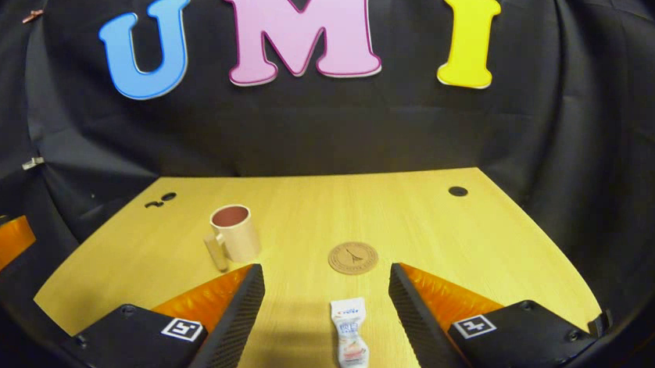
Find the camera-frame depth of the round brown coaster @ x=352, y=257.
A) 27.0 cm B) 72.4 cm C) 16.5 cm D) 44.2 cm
D)
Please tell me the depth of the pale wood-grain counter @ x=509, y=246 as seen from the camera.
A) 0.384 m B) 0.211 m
A)
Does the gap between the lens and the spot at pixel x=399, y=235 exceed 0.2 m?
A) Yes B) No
A)
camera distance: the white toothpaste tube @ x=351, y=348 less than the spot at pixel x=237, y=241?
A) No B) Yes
B)
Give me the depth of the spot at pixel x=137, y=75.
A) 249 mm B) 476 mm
B)
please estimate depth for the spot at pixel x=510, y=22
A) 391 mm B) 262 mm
A)
